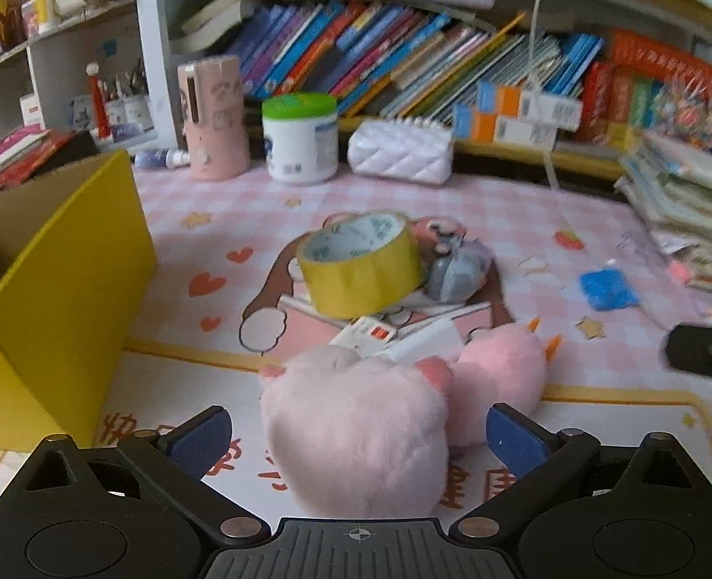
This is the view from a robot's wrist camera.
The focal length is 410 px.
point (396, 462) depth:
13.7 cm
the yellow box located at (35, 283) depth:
16.7 cm
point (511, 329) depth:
21.0 cm
